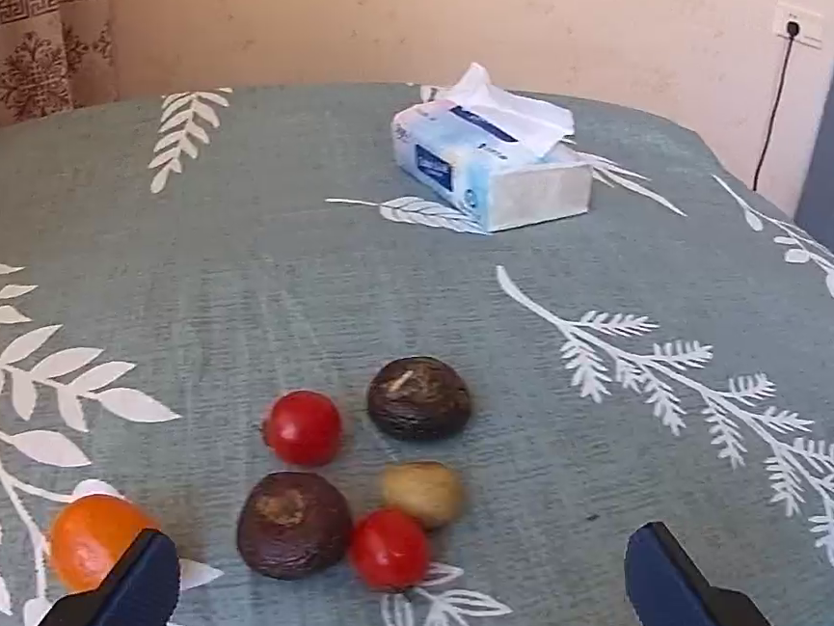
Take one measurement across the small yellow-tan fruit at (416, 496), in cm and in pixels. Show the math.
Actual size ≈ 3.0 cm
Edge pixels: (379, 496), (465, 496)
Apparent size = 465 - 379 = 86 px
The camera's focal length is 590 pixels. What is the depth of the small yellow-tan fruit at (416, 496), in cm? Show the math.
Depth = focal length * actual size / apparent size = 590 * 3.0 / 86 = 20.6 cm
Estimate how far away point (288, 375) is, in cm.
26.4
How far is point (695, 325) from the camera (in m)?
0.313
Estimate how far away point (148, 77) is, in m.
0.969
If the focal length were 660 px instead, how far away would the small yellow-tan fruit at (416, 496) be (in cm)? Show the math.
Depth = focal length * actual size / apparent size = 660 * 3.0 / 86 = 23.0 cm
